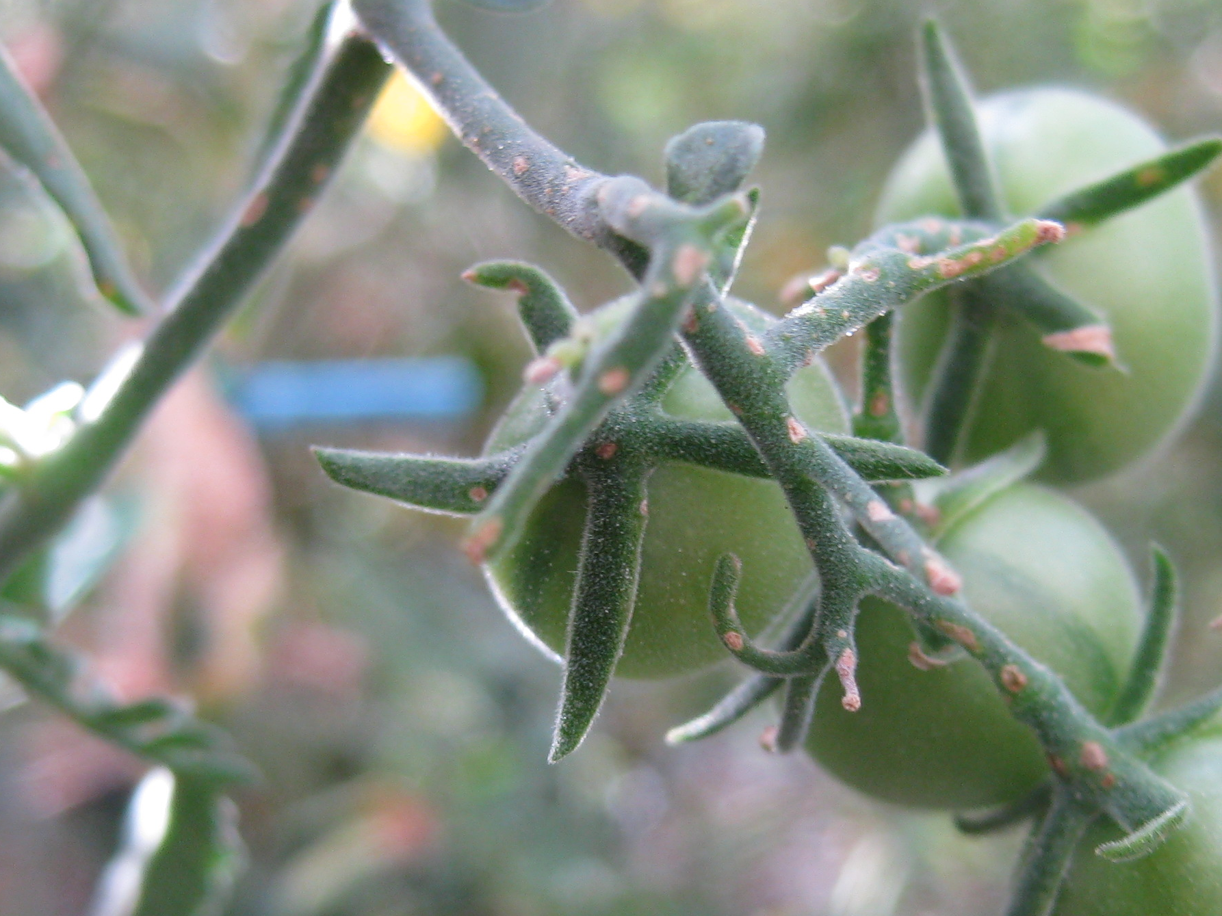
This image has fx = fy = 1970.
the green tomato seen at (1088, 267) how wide About 0.020 m
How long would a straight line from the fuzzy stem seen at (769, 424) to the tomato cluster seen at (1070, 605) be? About 0.031 m
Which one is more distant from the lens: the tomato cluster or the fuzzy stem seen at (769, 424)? The tomato cluster
